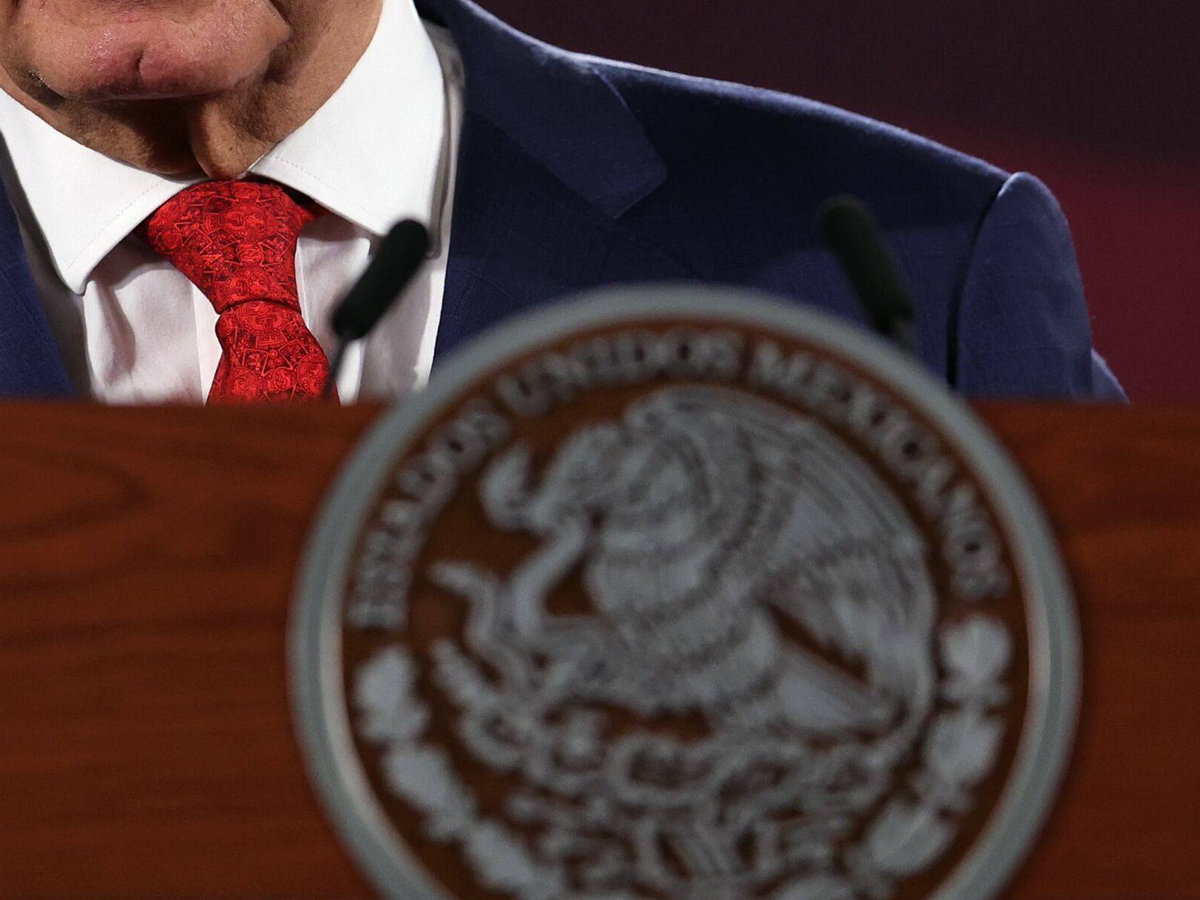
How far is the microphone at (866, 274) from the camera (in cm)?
526.7
